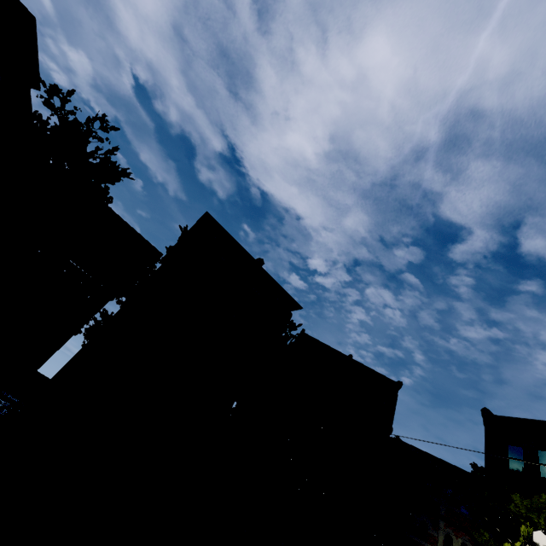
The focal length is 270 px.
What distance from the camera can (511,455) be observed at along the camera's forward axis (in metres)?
21.5

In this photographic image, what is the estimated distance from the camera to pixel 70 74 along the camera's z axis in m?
74.1

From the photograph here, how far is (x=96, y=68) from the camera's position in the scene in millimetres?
76625

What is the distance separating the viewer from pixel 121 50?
257 feet

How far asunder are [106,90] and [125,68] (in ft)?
28.5

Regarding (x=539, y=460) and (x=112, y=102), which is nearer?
(x=539, y=460)

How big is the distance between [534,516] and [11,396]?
27.5m

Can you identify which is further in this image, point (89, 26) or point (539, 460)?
point (89, 26)

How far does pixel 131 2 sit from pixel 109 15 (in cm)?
746

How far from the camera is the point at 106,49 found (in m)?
76.8

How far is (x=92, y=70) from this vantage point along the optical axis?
250 feet

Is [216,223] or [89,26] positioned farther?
[89,26]

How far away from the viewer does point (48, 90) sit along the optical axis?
10.9m

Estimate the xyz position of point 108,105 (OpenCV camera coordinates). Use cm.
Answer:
(-4782, -4882, 7950)

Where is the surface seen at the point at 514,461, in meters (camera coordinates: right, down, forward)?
(18.61, 14.59, 21.08)

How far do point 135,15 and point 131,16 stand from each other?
1.00 m

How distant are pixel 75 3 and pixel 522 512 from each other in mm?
120645

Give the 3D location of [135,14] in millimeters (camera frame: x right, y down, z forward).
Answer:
(-39176, -73380, 77625)

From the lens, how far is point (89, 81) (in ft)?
251

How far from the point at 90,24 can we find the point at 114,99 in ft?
58.5

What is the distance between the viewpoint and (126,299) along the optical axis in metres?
13.8
